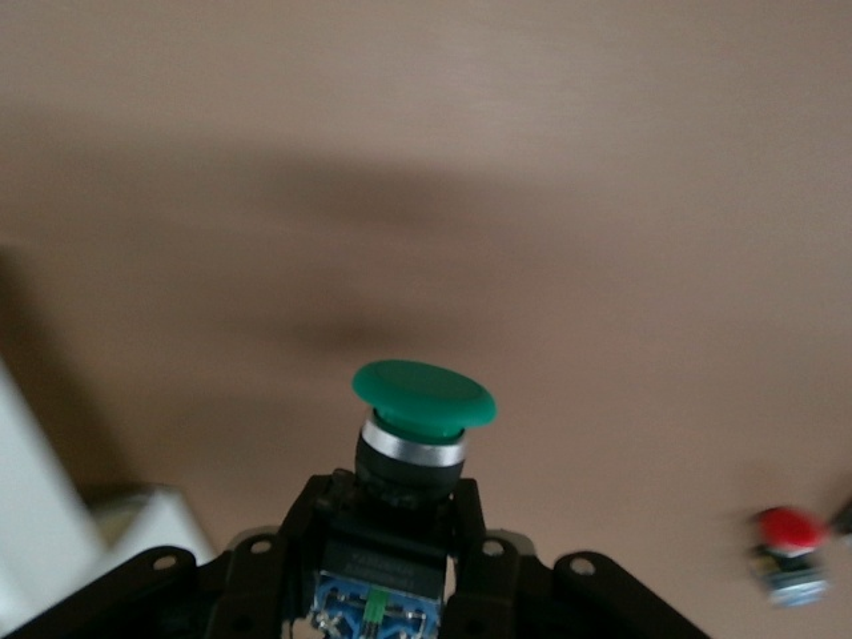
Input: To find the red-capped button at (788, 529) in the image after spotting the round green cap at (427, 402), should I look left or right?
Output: right
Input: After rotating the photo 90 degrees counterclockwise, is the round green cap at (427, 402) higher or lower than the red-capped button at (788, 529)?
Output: lower
